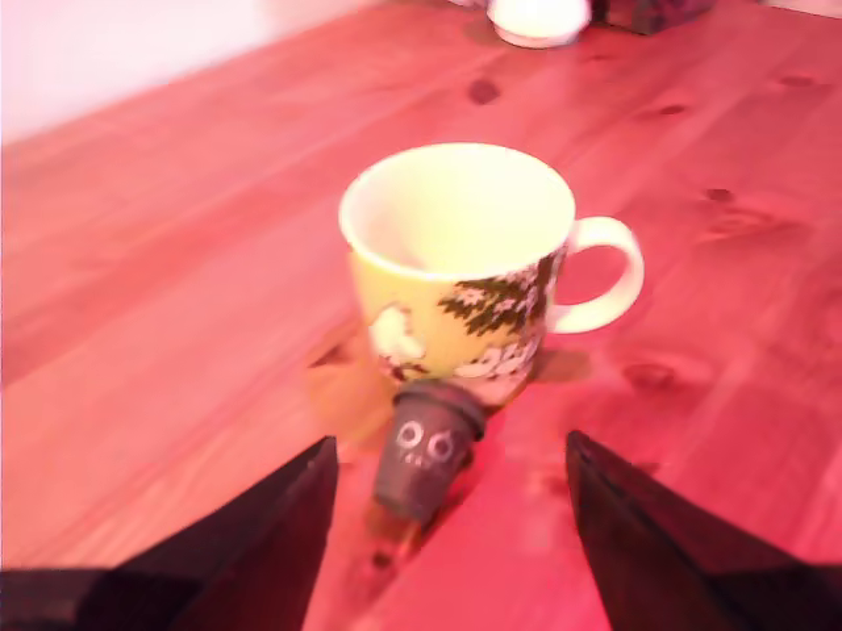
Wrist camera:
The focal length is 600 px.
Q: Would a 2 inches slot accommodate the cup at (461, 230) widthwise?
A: No
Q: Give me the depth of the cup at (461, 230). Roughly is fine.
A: About 10 inches.
